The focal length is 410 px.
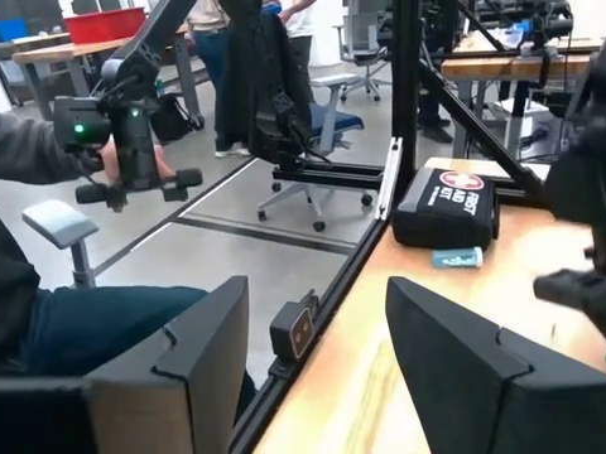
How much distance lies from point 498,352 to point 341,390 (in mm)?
382

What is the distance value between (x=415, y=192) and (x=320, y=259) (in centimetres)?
144.2

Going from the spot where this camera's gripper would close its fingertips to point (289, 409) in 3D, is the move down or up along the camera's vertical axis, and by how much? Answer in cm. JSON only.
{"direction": "down", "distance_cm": 16.3}

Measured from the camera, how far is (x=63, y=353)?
2.097 feet

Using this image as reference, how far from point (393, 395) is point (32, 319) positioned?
22.98 inches

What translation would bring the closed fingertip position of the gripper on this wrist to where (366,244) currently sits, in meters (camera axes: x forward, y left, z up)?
(0.536, -0.093, -0.008)

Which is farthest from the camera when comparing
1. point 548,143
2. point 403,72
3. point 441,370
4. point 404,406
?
point 548,143

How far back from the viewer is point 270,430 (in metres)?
0.388

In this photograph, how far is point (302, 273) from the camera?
6.461ft

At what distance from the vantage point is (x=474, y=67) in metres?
1.797

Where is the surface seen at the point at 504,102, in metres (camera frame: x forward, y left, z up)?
(3.381, -1.628, 1.008)

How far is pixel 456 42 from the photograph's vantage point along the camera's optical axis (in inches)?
82.39

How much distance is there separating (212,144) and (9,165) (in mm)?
3378

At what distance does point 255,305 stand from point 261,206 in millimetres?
898

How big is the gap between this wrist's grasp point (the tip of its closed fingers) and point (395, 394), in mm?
345

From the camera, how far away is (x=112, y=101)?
0.506 m

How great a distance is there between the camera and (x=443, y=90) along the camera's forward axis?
0.665m

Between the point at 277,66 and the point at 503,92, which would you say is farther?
the point at 503,92

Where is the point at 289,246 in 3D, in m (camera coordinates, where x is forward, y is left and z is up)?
(2.200, 0.074, -0.105)

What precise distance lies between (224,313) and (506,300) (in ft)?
1.670

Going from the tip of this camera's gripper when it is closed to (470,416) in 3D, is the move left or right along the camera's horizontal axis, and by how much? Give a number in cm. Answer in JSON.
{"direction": "right", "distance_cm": 2.3}

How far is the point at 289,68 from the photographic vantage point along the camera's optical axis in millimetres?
1903

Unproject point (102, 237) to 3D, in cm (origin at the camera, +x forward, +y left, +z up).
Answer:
(249.1, 124.6, -6.7)

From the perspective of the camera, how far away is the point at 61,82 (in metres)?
3.740

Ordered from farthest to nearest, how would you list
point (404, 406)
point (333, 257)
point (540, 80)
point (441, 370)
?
point (333, 257)
point (540, 80)
point (404, 406)
point (441, 370)

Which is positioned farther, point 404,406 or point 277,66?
point 277,66

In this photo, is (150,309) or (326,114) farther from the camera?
(326,114)
